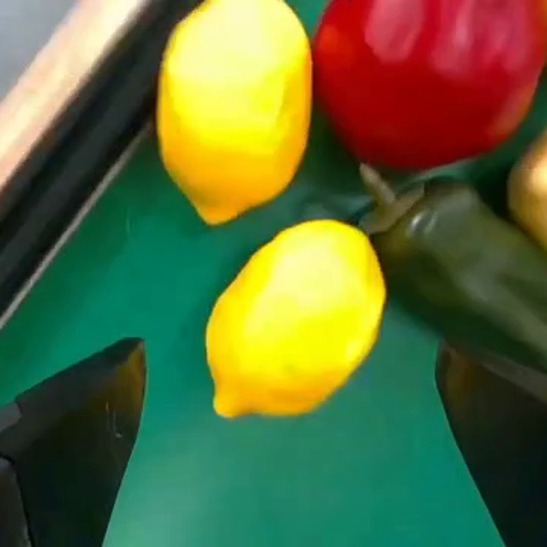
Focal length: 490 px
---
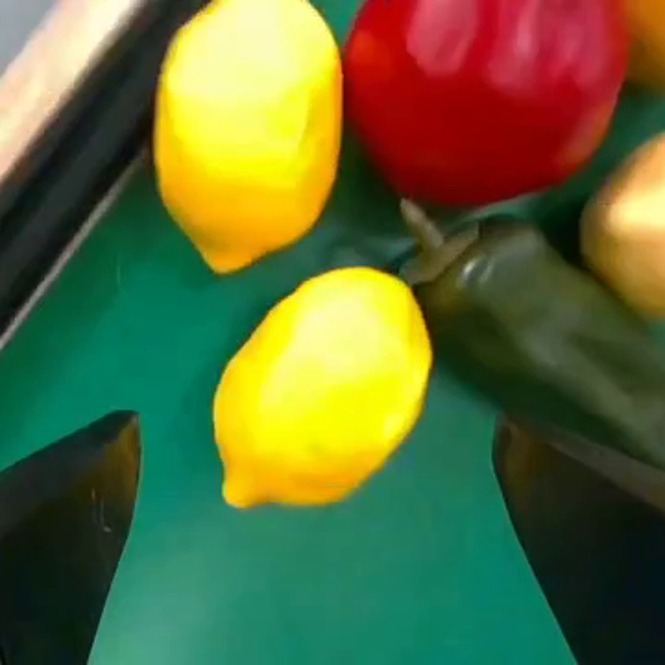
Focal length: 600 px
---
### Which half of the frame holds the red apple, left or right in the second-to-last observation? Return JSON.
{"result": "right"}

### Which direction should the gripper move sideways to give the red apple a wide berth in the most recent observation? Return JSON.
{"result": "left"}

